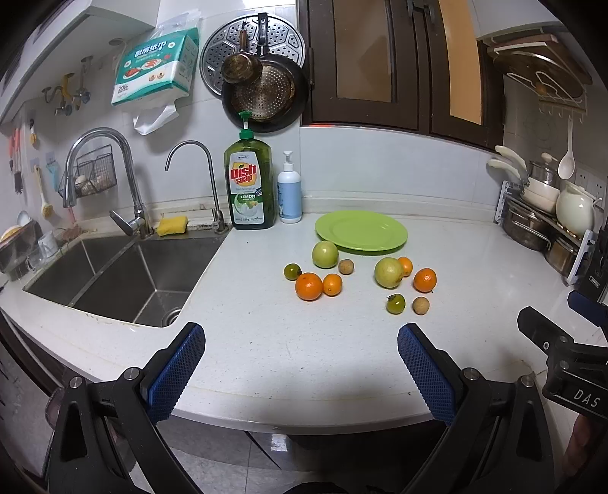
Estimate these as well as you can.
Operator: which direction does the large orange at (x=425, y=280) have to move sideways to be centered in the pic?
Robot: left
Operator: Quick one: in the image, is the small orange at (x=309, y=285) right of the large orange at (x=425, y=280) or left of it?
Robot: left
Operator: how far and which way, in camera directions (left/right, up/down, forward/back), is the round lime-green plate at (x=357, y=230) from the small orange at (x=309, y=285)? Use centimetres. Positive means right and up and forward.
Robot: (12.5, 10.6, 21.1)
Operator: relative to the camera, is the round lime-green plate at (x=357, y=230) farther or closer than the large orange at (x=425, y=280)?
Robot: farther
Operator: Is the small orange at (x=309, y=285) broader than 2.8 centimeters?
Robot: yes
